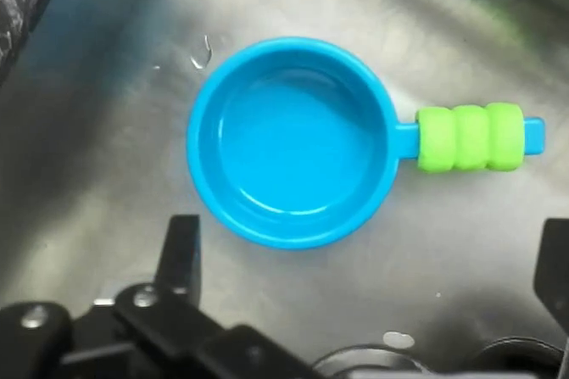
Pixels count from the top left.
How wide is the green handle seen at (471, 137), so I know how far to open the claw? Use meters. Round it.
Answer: 0.03
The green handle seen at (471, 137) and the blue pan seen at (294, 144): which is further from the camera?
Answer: blue pan
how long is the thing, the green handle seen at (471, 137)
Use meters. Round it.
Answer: 0.05
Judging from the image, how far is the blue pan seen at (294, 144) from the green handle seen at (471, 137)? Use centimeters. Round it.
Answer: 11
